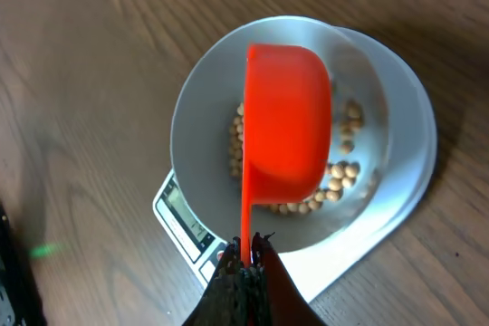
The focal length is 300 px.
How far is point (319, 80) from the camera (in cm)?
10.1
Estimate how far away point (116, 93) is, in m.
0.336
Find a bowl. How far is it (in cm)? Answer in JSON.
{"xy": [210, 99], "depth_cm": 18.5}
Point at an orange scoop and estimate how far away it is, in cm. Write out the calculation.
Pixel: (286, 96)
Endpoints: (243, 155), (327, 157)
Apparent span = sqrt((327 - 243)**2 + (157 - 155)**2) = 84 px
Actual span ~ 2.9 cm
Depth = focal length * actual span / apparent span = 300 * 2.9 / 84 = 10.4 cm
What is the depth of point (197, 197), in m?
0.174
